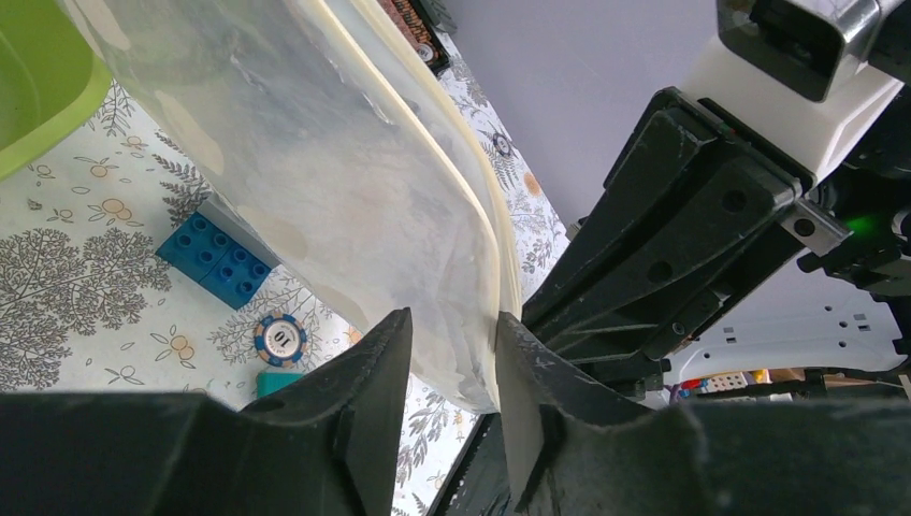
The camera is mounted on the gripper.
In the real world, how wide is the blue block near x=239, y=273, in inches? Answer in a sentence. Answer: The width of the blue block near x=239, y=273 is 1.2 inches.
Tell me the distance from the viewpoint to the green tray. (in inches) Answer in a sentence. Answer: Relative to the camera, the green tray sits at a depth of 9.7 inches.
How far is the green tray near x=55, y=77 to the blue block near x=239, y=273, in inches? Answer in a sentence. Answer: A straight line from the green tray near x=55, y=77 to the blue block near x=239, y=273 would be 5.6 inches long.
